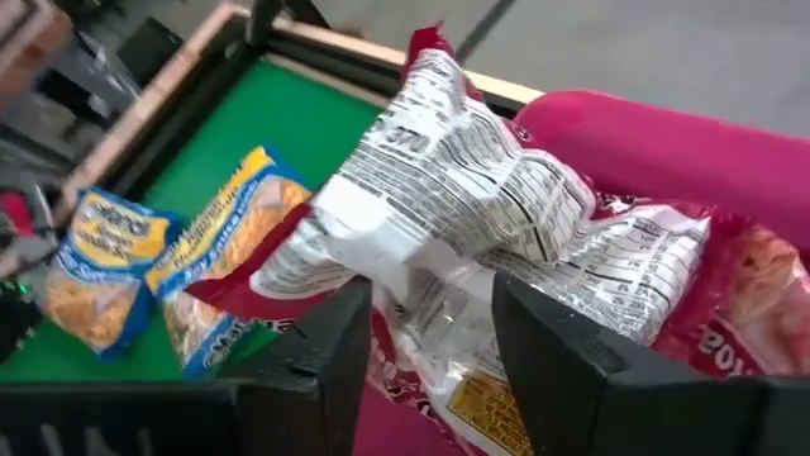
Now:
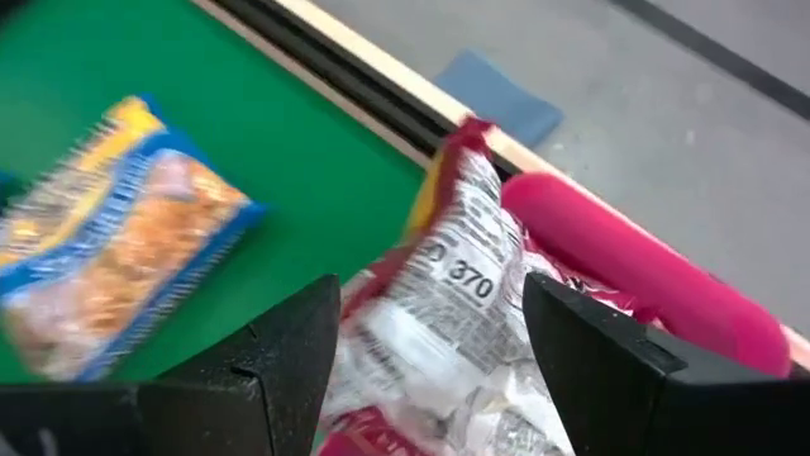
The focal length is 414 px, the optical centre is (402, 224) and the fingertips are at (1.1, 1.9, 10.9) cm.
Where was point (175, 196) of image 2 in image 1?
[270, 206]
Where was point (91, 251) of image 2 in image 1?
[216, 256]
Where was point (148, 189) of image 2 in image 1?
[253, 204]
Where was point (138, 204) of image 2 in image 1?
[245, 217]
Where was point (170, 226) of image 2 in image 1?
[264, 229]
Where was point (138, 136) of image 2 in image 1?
[255, 170]
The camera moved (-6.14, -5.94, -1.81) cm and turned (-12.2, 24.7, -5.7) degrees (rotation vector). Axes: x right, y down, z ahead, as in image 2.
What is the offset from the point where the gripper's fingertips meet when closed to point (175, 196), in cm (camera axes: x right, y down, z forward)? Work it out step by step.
Match in image 1: (270, 206)
Lens distortion: small
Corrected for the turn = (270, 206) rotated by (12.2, -24.7, 5.7) degrees = (20, 66)
Shift in x = 20 - 175 = -155 px
Pixels from centre = 20 - 402 = -382 px
Depth = (focal length * move right - pixels from centre * move ahead) / shift = (414 * (-6.14) - (-382) * (-1.81)) / (-155) = (-2541.96 - 691.42) / (-155) = -3233.38 / (-155) = 20.9 cm
Right of the camera = (x - centre x) * depth / focal length = (175 - 402) * 20.9 / 414 = -11.5 cm
Down from the camera = (y - centre y) * depth / focal length = (196 - 224) * 20.9 / 414 = -1.4 cm
From the fingertips = (right, down, depth) - fingertips = (-11.5, -1.4, 20.9) - (1.1, 1.9, 10.9) = (-12.6, -3.3, 10.0) cm
Between the fingers? no
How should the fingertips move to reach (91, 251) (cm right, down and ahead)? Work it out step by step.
Match in image 1: (216, 256)
Lens distortion: small
Corrected for the turn = (216, 256) rotated by (12.2, -24.7, 5.7) degrees = (-76, 123)
Shift in x = -76 - 91 = -167 px
Pixels from centre = -76 - 402 = -478 px
Depth = (focal length * move right - pixels from centre * move ahead) / shift = (414 * (-6.14) - (-478) * (-1.81)) / (-167) = (-2541.96 - 865.18) / (-167) = -3407.14 / (-167) = 20.4 cm
Right of the camera ≈ -15.5 cm
Down from the camera ≈ 1.4 cm
From the fingertips = (right, down, depth) - fingertips = (-15.5, 1.4, 20.4) - (1.1, 1.9, 10.9) = (-16.6, -0.5, 9.5) cm
Between the fingers? no
